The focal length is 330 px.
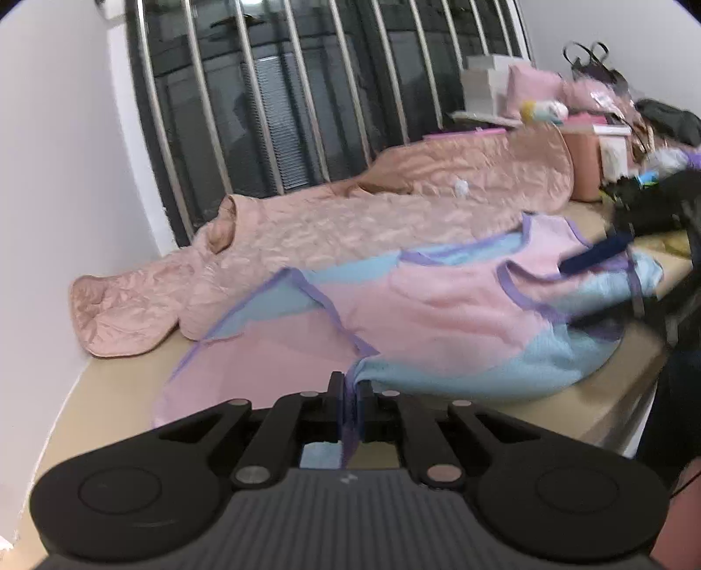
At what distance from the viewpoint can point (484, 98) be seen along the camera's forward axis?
2.500ft

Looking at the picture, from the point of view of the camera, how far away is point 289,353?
282 millimetres

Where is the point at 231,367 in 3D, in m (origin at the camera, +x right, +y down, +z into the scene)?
(-0.108, 0.062, 0.280)

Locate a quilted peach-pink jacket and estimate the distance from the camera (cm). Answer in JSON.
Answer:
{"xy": [351, 228], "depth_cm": 57.4}

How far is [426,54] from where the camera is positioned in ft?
2.565

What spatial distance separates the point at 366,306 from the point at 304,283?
0.299 ft

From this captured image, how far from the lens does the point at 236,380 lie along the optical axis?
0.261 metres

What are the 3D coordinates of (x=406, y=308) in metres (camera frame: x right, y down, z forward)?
(0.052, 0.009, 0.299)

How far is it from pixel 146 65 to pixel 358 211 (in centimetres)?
73.2

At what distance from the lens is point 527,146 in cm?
55.3

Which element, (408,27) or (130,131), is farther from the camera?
(408,27)

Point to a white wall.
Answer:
(53, 197)

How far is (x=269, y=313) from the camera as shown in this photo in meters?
0.347

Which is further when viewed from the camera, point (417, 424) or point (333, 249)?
point (333, 249)

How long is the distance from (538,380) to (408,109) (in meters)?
0.936

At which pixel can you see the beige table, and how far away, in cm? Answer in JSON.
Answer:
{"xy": [114, 386], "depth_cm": 28.7}

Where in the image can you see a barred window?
[285, 110]

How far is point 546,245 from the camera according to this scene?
34.3 cm

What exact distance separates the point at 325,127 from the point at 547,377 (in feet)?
2.908

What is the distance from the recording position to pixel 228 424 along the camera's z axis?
0.249 ft
